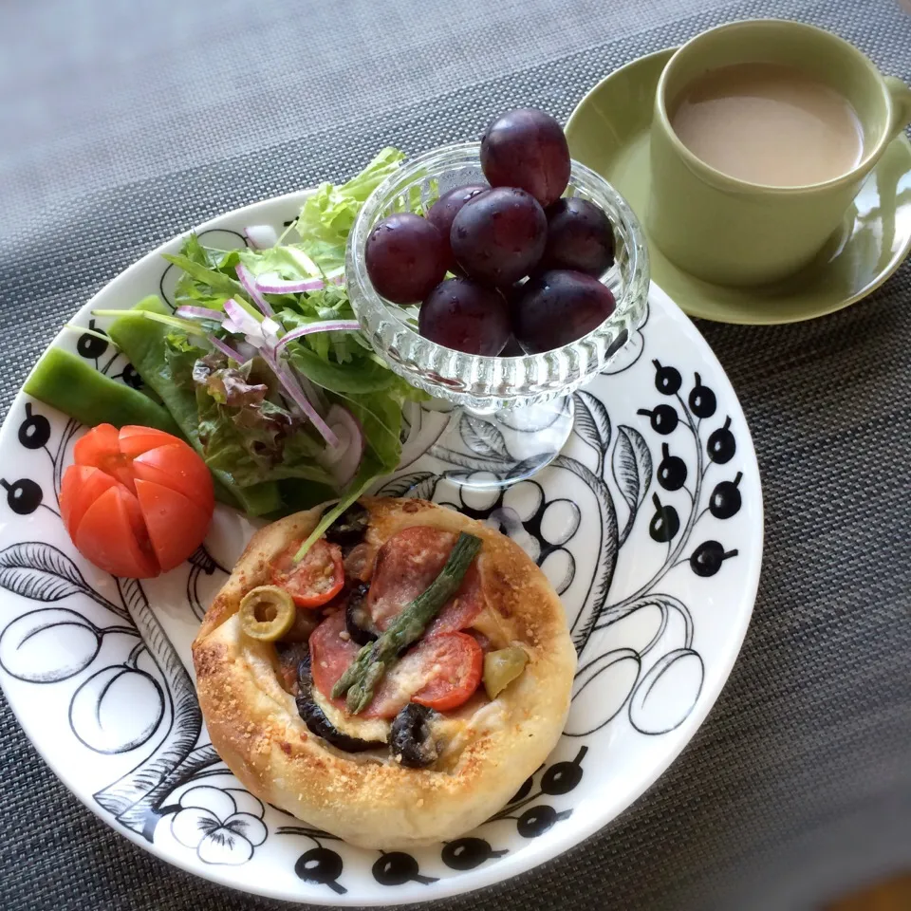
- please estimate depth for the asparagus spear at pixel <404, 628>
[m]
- 0.412 meters
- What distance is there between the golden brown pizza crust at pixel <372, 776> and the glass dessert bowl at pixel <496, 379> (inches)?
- 4.9 inches
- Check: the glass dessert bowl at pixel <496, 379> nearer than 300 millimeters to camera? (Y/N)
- N
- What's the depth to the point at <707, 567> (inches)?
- 16.9 inches
